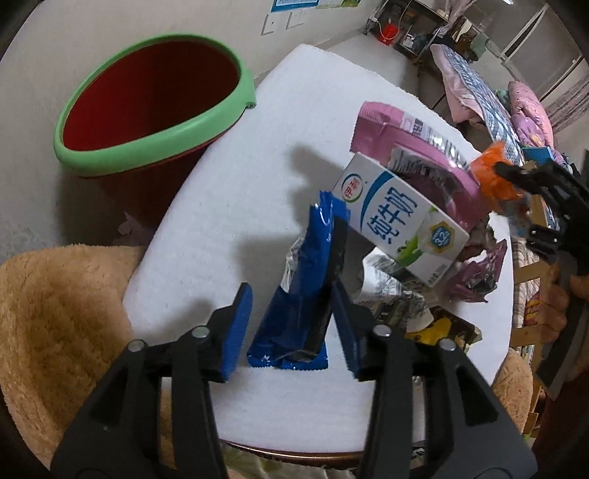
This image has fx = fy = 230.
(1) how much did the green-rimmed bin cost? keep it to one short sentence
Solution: i can't tell what it cost from the photo.
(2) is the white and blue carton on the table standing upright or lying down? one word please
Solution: lying
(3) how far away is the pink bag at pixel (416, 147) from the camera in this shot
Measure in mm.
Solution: 149
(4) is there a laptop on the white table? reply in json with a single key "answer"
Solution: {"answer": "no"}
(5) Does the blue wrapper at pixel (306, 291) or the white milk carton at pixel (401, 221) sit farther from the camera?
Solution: white milk carton
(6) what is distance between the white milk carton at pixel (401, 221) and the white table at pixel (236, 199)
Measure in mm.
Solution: 128
